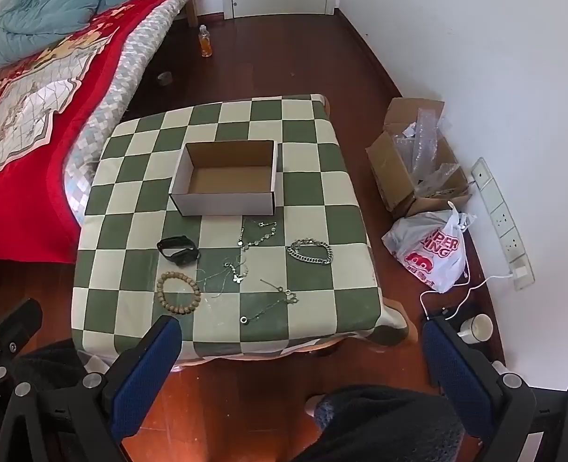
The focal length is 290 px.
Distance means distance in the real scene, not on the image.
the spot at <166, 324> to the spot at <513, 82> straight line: 93.9 cm
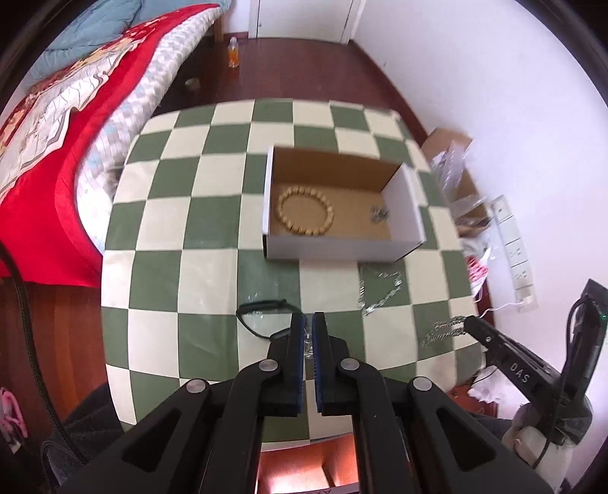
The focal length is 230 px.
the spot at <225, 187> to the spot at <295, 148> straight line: 11.3 cm
